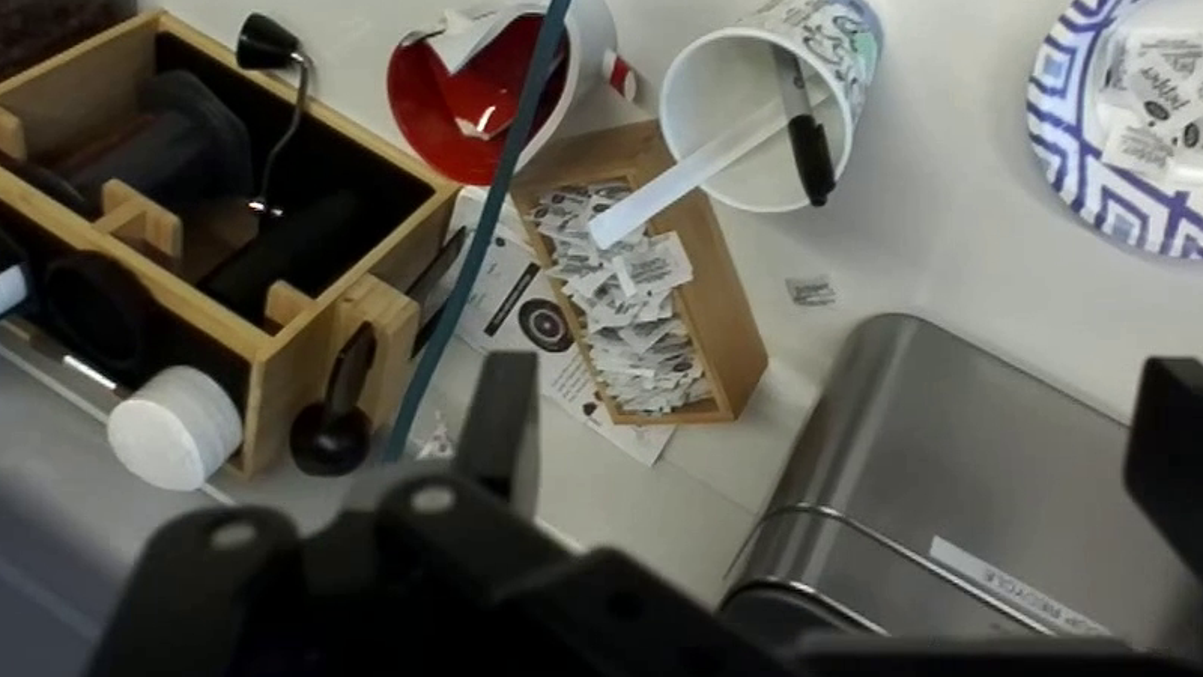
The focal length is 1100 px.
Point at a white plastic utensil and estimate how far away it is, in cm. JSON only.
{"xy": [766, 125], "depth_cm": 50.3}
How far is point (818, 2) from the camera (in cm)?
51.0
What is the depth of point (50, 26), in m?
0.72
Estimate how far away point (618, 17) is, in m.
0.62
